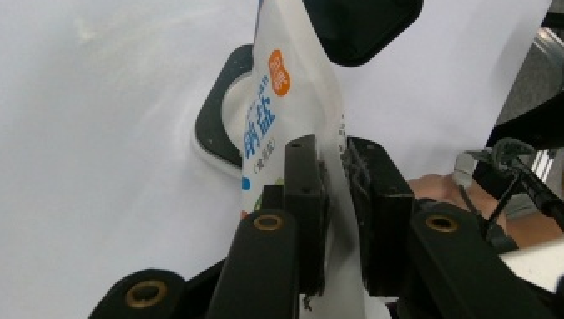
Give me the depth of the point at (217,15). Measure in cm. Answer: 30.1 cm
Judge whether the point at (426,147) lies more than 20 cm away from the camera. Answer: Yes
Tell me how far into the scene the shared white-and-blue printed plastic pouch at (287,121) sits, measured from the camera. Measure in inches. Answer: 4.8 in
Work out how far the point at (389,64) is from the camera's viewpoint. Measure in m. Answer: 0.345 m
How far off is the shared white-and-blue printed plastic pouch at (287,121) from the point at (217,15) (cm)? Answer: 21.5 cm
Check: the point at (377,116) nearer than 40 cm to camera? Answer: Yes
